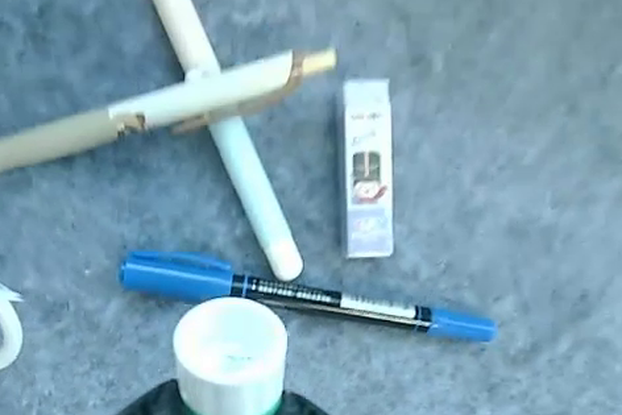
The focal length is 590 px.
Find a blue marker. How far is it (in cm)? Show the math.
Location: (309, 295)
Opposite edges: (123, 263), (492, 338)
Apparent span = sqrt((492 - 123)^2 + (338 - 263)^2) = 377 px
True span: about 13.9 cm
Depth = focal length * true span / apparent span = 590 * 13.9 / 377 = 21.8 cm
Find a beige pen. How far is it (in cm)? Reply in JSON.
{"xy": [139, 116], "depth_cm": 19.7}
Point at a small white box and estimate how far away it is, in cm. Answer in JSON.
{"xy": [368, 169], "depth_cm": 20.7}
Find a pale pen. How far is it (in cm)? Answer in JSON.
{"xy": [240, 162], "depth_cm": 21.0}
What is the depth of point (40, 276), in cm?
21.8
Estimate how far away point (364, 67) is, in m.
0.22
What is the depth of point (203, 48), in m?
0.21
